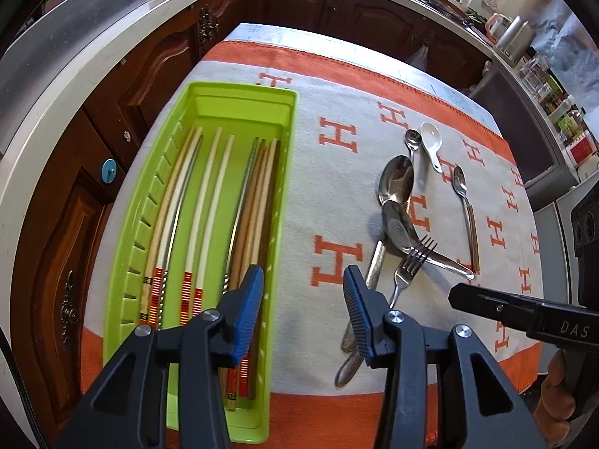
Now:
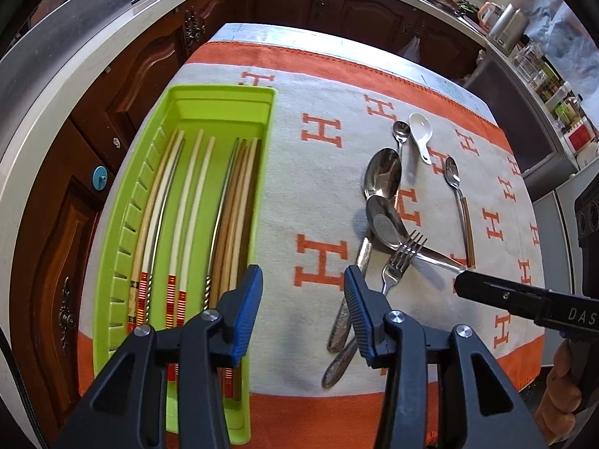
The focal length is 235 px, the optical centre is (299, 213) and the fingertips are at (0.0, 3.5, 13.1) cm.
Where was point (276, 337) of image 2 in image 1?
[291, 336]
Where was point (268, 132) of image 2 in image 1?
[287, 134]
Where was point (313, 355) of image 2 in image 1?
[327, 354]
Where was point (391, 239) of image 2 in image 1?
[404, 243]
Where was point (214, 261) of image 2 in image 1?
[233, 259]
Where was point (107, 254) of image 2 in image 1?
[122, 249]
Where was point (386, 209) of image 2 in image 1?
[400, 214]
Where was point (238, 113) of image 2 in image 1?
[257, 113]
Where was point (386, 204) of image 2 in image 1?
[400, 209]
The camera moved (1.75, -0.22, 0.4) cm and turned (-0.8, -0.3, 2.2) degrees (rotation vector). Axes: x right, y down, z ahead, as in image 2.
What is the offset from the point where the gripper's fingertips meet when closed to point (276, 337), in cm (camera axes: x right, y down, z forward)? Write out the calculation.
Match in image 1: (291, 336)
Lens distortion: too large to triangulate
Estimated depth ≈ 16.8 cm
Right of the camera ≈ -1.9 cm
Down from the camera ≈ 9.9 cm
Offset = (right, down, depth) - fingertips = (-1.9, 9.9, 16.8) - (0.0, 3.5, 13.1) = (-1.9, 6.4, 3.7) cm
Would closing now pinch that exact spot? no
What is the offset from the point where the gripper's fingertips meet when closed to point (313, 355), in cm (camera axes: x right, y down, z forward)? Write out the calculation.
Match in image 1: (327, 354)
Lens distortion: too large to triangulate
Estimated depth ≈ 16.6 cm
Right of the camera ≈ 1.1 cm
Down from the camera ≈ 11.6 cm
Offset = (right, down, depth) - fingertips = (1.1, 11.6, 16.6) - (0.0, 3.5, 13.1) = (1.1, 8.1, 3.5) cm
Would closing now pinch that exact spot? no
